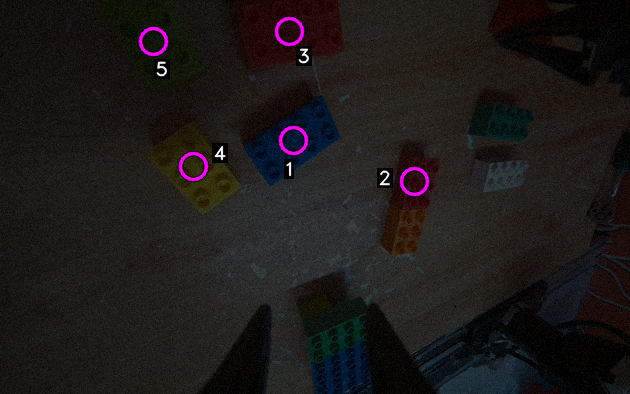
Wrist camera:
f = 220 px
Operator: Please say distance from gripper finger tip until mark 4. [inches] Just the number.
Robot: 4.3
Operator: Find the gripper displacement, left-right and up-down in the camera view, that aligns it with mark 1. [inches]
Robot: left 0.7 / up 1.9
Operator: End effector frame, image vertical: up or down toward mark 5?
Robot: up
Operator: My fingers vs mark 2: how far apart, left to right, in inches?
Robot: right 3.5
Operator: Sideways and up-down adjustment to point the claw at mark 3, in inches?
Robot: left 0.7 / up 4.3
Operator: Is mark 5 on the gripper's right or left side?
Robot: left
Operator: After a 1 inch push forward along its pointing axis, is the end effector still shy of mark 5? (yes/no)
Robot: Yes
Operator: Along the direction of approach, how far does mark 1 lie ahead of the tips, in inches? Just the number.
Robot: 3.6
